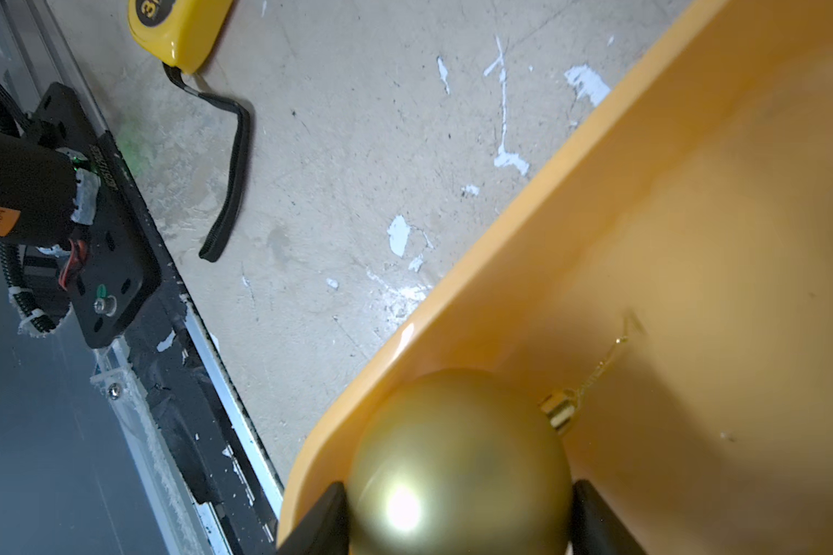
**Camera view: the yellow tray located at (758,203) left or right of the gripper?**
Right.

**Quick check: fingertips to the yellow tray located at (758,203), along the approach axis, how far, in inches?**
Roughly 2.2 in.

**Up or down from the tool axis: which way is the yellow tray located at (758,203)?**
Up.

